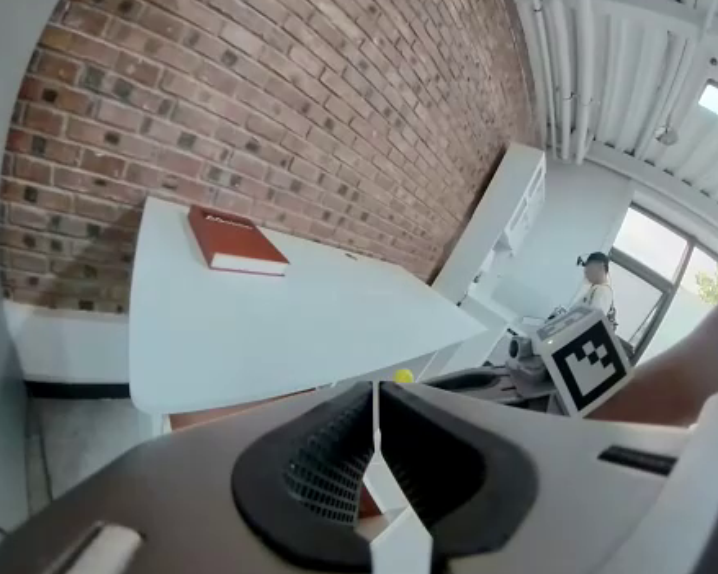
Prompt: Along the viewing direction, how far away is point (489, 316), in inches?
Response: Around 62.2 in.

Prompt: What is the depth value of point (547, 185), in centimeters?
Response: Around 223.5 cm.

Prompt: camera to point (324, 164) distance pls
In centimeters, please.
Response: Around 80.7 cm.

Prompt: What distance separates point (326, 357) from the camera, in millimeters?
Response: Around 378 mm.

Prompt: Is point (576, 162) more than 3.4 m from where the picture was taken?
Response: No.

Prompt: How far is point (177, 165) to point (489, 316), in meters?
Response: Around 1.818 m.

